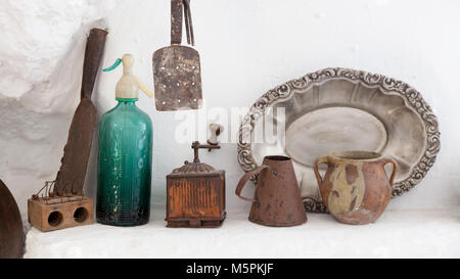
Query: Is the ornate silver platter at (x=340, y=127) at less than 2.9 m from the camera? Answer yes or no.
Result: yes
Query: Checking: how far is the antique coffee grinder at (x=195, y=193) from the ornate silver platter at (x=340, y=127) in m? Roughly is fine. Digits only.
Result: 0.3
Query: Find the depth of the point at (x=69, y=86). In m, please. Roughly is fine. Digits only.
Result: 1.5
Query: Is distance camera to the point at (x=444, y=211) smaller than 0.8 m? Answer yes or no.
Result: no
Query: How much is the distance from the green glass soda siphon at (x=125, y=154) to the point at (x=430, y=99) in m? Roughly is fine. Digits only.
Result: 0.6
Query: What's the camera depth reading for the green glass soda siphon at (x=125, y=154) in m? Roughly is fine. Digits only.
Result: 1.3
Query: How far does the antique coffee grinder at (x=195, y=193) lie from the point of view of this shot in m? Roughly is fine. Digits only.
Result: 1.3
